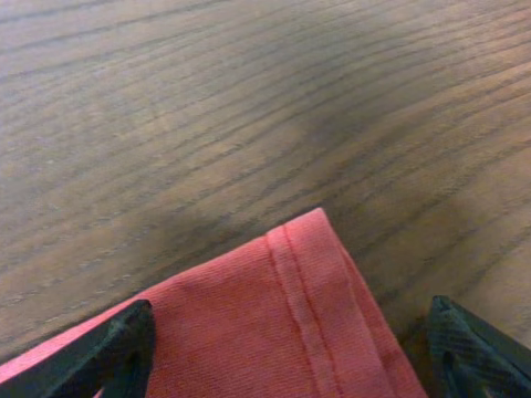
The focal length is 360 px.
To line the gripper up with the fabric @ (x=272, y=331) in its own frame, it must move 0.1 inches down.
